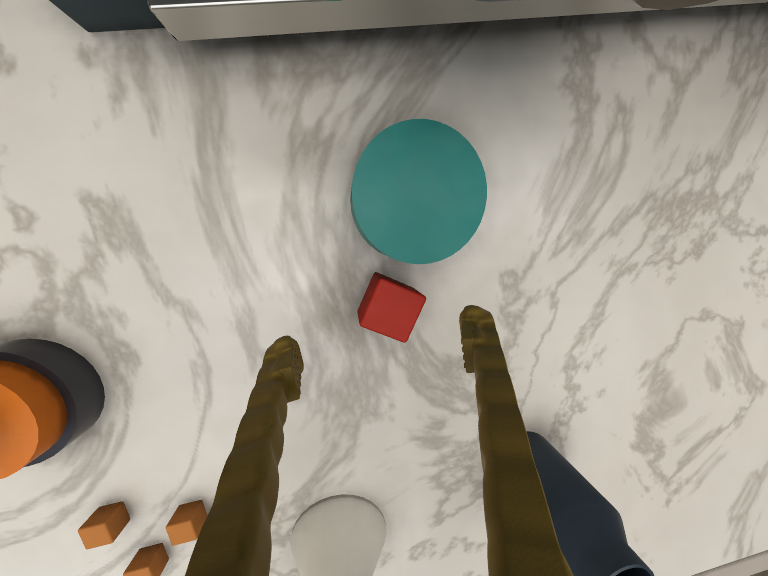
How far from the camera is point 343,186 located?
0.256 meters

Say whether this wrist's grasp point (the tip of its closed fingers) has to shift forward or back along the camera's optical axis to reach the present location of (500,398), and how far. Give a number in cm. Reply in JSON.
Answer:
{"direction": "back", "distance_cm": 8.3}

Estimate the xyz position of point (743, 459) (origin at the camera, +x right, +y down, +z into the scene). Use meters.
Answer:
(0.520, 0.248, 0.399)

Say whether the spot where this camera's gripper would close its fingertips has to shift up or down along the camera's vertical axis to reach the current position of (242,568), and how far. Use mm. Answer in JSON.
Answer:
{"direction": "down", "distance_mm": 23}

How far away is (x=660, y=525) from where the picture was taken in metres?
0.399

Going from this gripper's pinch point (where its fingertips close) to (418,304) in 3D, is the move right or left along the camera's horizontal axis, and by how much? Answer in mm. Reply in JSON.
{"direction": "right", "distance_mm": 32}

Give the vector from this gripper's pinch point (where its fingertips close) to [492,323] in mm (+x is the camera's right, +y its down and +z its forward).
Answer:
(59, -13, -26)

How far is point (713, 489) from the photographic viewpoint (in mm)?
402

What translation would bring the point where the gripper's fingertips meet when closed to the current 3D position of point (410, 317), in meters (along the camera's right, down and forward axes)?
(0.025, -0.006, 0.068)

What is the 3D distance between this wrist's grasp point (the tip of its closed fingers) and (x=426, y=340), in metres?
0.136

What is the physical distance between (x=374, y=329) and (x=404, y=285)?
0.165 feet

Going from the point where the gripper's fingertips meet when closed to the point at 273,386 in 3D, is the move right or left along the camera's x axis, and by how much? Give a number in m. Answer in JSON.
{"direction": "left", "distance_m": 0.045}

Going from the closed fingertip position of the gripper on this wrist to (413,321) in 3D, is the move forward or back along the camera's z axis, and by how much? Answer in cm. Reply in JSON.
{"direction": "forward", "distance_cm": 7.0}

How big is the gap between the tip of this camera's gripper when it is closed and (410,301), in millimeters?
73

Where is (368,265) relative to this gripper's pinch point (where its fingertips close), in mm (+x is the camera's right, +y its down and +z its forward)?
(-13, -54, 101)

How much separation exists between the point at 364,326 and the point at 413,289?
5.7 centimetres

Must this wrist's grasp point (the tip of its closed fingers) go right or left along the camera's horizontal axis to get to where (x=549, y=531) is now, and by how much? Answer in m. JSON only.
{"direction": "right", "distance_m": 0.032}

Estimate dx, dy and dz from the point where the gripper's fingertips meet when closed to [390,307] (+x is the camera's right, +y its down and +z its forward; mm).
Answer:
(8, -15, 64)

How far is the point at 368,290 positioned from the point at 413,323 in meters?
0.053

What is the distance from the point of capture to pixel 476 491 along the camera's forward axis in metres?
0.340
